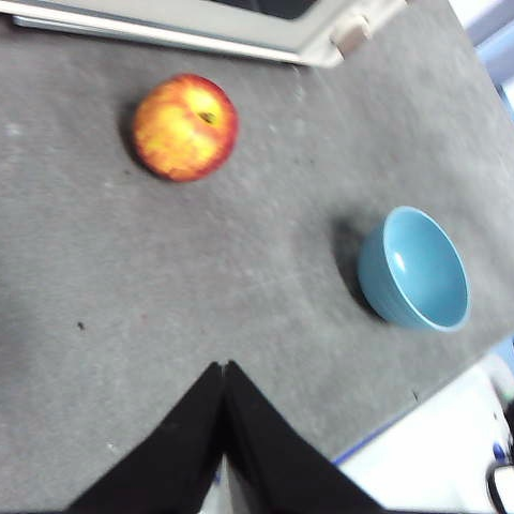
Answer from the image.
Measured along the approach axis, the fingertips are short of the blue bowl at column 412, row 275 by 36 cm.
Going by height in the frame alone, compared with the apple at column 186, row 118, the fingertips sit lower.
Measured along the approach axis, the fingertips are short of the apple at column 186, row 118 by 24 cm.
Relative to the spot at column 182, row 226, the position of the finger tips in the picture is lower.
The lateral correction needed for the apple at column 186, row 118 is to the left.
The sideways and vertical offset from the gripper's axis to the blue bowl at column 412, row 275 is 19 cm right and 12 cm down.
